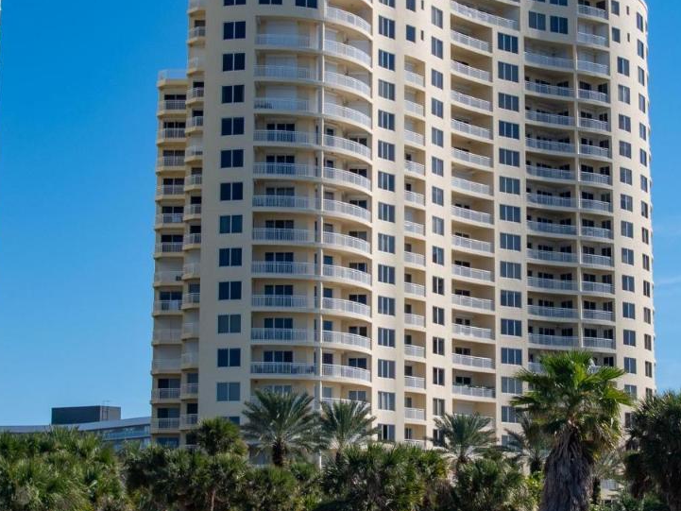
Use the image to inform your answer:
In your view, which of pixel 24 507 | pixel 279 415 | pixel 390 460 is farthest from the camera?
pixel 279 415

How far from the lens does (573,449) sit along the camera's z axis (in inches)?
1566

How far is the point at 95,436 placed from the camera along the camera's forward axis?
4730 cm

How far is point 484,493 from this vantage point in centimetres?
5875

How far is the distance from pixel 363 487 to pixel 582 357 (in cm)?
1826

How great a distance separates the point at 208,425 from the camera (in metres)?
70.1

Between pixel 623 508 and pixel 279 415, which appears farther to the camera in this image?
pixel 279 415

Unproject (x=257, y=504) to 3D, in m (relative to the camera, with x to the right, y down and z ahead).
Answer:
(-4.21, 12.64, 65.80)

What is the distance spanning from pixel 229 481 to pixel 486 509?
536 inches

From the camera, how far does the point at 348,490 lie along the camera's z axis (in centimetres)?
5633

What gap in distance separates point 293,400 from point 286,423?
7.01 ft

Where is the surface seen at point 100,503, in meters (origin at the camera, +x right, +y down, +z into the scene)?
(-7.52, 7.81, 41.07)

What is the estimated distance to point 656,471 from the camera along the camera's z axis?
1696 inches

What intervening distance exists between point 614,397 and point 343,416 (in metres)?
40.9

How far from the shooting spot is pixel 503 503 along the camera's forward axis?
191 feet

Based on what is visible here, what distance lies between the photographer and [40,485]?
3524 cm

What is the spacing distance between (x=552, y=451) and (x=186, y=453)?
29.5m

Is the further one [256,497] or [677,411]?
[256,497]

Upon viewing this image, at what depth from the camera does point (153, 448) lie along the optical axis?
223 feet

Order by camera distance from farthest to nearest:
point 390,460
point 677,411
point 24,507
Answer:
point 390,460 → point 677,411 → point 24,507

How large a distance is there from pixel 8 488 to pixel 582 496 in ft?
55.9

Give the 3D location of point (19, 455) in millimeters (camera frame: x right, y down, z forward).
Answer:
(-10624, 6650, 43587)

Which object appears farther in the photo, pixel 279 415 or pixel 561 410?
pixel 279 415
